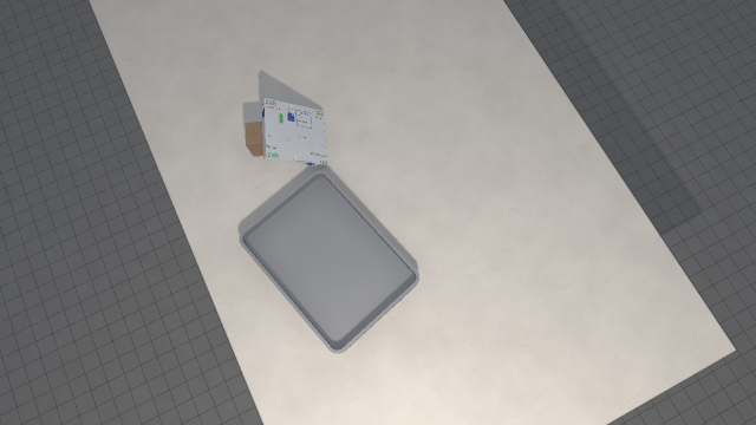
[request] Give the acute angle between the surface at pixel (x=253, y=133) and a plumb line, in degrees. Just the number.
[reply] 90
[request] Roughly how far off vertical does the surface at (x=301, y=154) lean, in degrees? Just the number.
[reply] 55
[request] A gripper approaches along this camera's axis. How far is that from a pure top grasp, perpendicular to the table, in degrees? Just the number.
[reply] 15
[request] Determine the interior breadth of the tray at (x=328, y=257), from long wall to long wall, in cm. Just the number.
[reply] 18
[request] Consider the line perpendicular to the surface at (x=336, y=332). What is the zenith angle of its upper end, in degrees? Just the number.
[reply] 0
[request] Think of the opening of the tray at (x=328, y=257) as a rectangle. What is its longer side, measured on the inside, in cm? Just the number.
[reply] 25
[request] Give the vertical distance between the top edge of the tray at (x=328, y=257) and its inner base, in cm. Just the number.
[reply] 2
